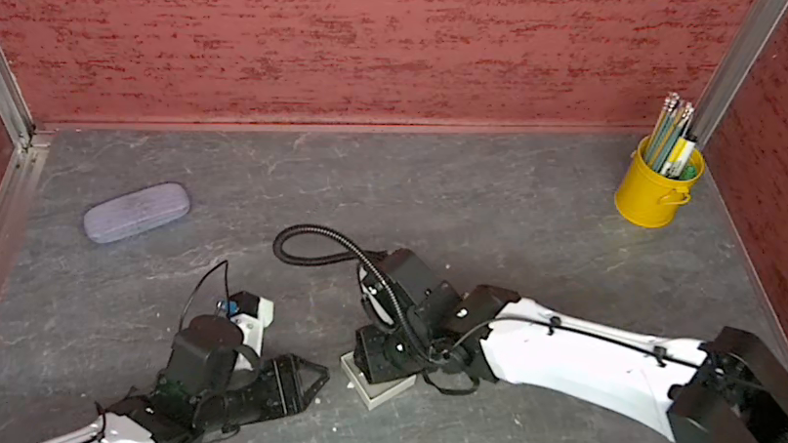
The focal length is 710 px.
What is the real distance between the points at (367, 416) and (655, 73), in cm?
74.6
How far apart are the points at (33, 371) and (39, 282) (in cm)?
14.1
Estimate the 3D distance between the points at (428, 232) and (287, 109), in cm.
34.2
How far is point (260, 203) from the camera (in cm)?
113.9
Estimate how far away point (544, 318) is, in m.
0.60
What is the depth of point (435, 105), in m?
1.23
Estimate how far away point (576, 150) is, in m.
1.22
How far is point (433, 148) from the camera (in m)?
1.21
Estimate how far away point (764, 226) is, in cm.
110.2
